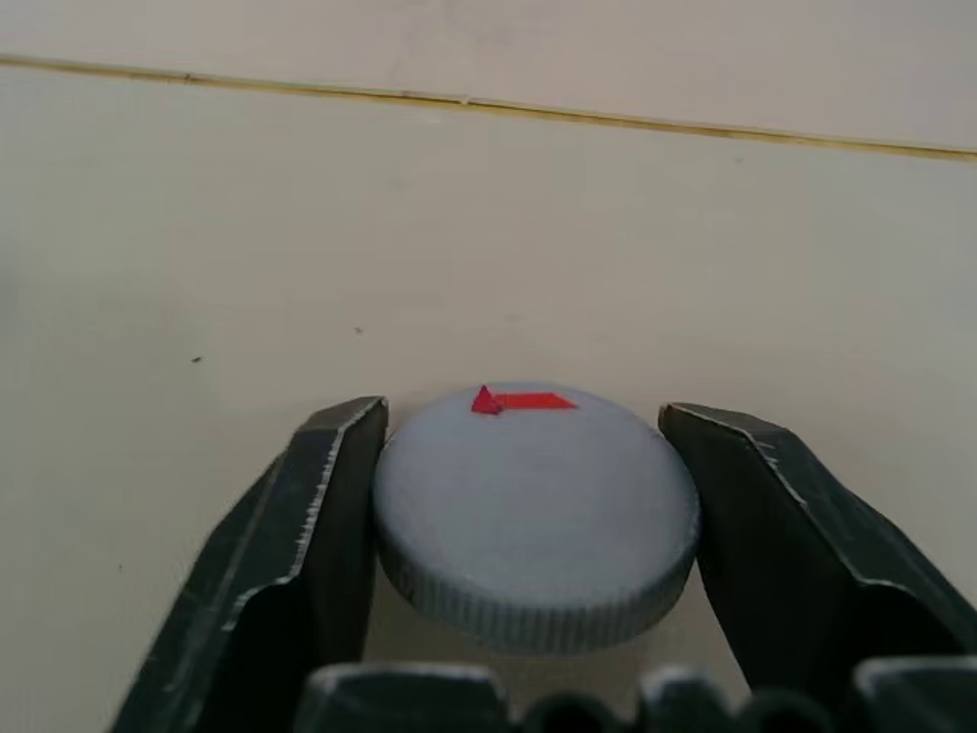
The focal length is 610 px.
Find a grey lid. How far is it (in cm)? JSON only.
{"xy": [538, 530], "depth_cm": 7.7}
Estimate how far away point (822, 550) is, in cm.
6.0
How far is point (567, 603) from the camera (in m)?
0.069
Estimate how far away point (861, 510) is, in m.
0.063
